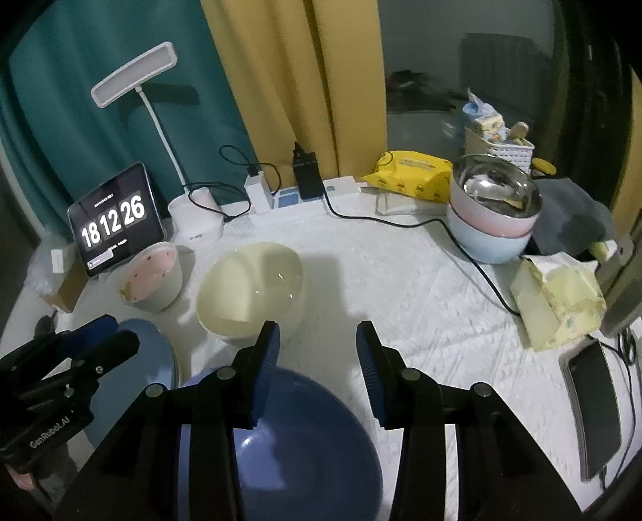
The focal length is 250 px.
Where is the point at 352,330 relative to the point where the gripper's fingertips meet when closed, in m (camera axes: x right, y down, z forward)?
(0.034, 0.036, 0.121)

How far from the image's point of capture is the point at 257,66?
0.821 feet

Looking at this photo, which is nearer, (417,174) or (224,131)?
(417,174)

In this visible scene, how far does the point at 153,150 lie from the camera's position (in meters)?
0.354

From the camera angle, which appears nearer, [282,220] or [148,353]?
[148,353]

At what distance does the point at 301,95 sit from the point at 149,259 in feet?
1.180

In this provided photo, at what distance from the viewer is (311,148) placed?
0.389 meters

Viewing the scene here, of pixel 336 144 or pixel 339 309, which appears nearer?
pixel 339 309

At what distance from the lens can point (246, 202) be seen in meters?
0.461

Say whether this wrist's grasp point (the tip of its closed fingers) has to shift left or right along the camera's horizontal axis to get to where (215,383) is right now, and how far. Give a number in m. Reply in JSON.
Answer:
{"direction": "left", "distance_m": 0.035}

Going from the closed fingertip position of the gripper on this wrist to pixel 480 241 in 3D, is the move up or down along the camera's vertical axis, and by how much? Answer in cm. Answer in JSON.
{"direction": "up", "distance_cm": 5.7}

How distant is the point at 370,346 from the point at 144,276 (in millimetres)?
390

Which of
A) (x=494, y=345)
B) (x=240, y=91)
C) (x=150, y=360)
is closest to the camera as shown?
(x=494, y=345)

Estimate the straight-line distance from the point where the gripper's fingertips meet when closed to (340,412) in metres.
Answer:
0.057

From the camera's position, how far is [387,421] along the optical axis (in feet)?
0.212

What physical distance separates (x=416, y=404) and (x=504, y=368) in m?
0.200

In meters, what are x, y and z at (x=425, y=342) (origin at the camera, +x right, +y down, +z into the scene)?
(0.107, 0.082, 0.221)

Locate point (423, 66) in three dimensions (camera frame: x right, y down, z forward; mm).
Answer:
(261, -483, 430)

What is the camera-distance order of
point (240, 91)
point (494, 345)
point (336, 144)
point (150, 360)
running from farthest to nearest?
point (336, 144), point (240, 91), point (150, 360), point (494, 345)

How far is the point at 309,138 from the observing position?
37.6cm

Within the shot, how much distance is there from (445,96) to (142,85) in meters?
0.691

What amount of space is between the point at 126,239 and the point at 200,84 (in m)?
0.337

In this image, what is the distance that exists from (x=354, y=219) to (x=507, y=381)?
0.999 ft

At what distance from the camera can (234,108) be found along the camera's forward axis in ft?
1.204

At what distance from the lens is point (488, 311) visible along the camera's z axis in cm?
22.2

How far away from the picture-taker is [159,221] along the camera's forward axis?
409mm

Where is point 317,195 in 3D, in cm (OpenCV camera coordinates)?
(-0.1, -10.6, 39.1)
